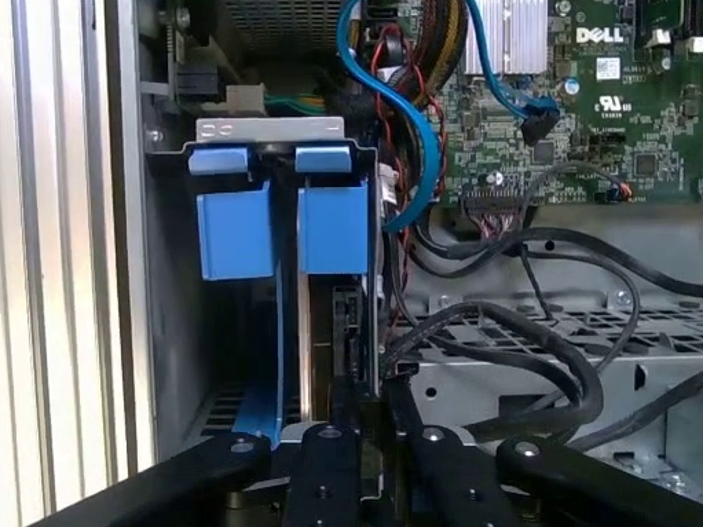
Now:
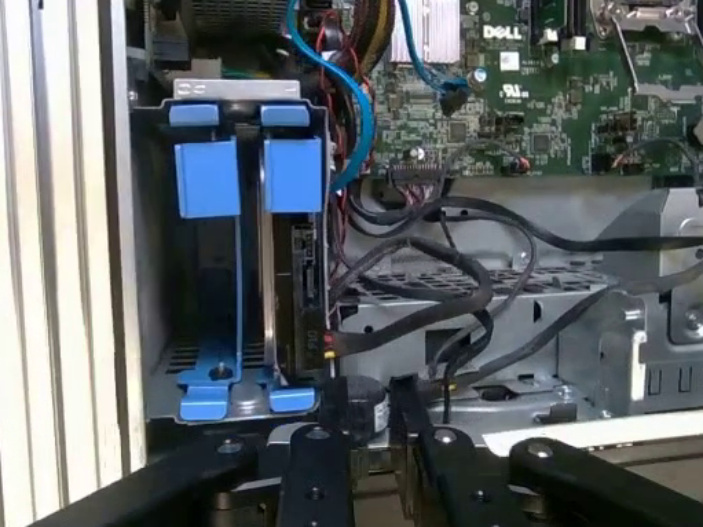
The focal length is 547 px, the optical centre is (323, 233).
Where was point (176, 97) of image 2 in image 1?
[200, 139]
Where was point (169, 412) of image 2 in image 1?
hidden
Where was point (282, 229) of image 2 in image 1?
[321, 292]
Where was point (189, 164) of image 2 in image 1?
[212, 218]
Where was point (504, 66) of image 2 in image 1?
[601, 75]
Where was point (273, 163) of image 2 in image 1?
[308, 216]
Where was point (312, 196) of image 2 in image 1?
[357, 251]
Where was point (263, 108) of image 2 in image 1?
[299, 150]
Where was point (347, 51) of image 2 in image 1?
[411, 68]
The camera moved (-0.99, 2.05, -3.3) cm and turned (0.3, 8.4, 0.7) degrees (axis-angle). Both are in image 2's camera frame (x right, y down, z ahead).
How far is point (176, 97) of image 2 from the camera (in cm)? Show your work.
Match in image 1: (200, 139)
Lens distortion: small
Corrected for the turn = (200, 139) rotated by (-0.3, -8.4, -0.7) degrees = (111, 140)
Parallax in x = 111 - 176 = -65 px
Pixels from centre = 111 - 323 = -212 px
Depth = (focal length * move right - pixels from centre * move ahead) / parallax = (547 * (-0.99) - (-212) * (-3.3)) / (-65) = (-541.53 - 699.6) / (-65) = -1241.13 / (-65) = 19.1 cm
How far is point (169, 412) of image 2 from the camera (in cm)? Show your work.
Match in image 1: hidden, so can't triangulate
Depth by eye: about 19.5 cm
